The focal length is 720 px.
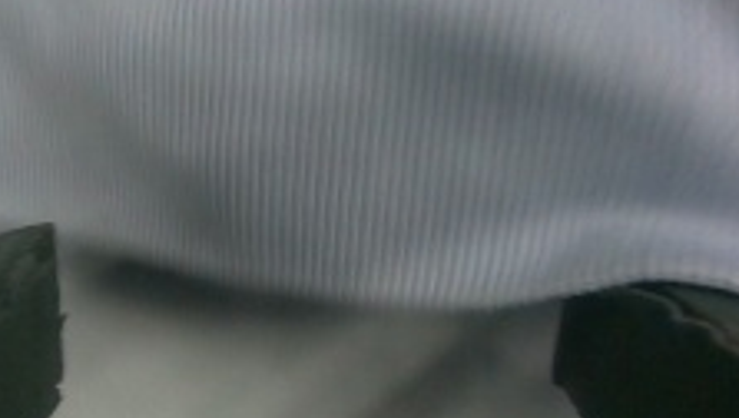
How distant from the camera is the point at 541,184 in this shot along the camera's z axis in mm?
95

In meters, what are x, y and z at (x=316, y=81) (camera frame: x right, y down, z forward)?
(-0.007, -0.016, 0.094)

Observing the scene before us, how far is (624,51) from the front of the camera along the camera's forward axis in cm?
9.3

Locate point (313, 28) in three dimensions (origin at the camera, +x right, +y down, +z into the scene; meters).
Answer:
(-0.008, -0.023, 0.094)

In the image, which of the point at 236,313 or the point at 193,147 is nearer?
the point at 193,147

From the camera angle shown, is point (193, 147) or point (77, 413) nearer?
point (193, 147)

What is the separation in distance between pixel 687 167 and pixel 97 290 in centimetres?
10.3

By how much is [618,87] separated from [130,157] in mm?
65

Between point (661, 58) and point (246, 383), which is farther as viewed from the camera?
point (246, 383)

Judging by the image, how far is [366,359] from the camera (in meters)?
0.143

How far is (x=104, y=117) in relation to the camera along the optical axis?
10.2 centimetres

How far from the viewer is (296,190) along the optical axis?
96mm

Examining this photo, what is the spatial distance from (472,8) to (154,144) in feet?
0.148

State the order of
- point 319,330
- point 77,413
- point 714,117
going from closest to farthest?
1. point 714,117
2. point 77,413
3. point 319,330

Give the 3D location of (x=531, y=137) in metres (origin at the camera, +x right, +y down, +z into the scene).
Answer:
(0.019, -0.009, 0.094)

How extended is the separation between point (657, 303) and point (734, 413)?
0.015 m

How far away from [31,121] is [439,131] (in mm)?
69

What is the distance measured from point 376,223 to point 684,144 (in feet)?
0.122

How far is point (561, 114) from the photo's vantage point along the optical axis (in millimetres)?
93

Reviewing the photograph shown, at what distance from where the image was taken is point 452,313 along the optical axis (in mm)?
154

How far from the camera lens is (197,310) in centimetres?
14.0

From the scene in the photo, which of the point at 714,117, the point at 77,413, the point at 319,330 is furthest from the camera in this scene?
the point at 319,330

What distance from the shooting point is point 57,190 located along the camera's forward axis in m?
0.116
